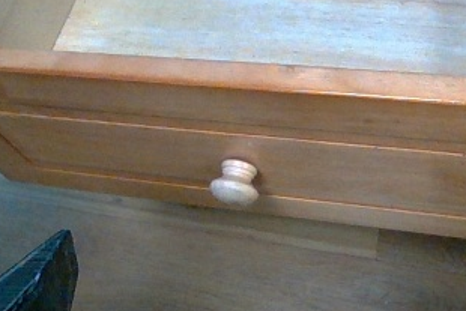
Checking: how far is the round knob from my camera right now (cm)?

29.8

Checking: how far is the drawer from my camera right now (cm)?

24.5

Looking at the picture, what's the actual width of the round knob (cm)?

2.1

What distance is there between the drawer at pixel [275, 83] and the round knob at pixel [233, 181] (cm)?

7.3

